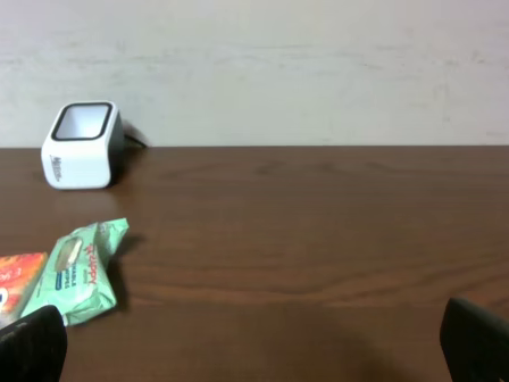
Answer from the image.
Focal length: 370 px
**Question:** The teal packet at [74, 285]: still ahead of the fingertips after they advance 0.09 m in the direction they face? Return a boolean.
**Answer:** true

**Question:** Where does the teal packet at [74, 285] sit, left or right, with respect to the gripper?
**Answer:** Should be left.

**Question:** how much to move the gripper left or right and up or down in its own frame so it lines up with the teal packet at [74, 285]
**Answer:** You'd move 0.138 m to the left and 0.109 m down.

